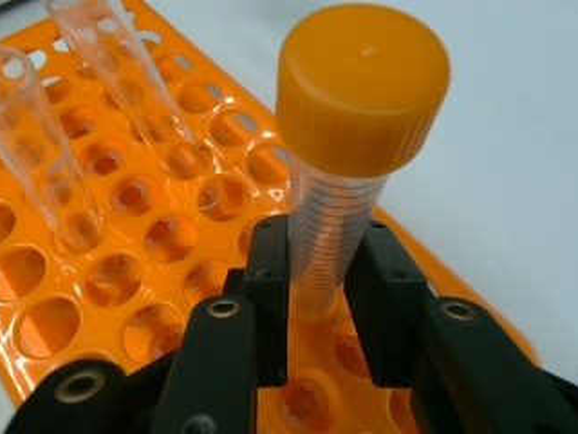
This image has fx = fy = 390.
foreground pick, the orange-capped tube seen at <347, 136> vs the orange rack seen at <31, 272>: the orange-capped tube
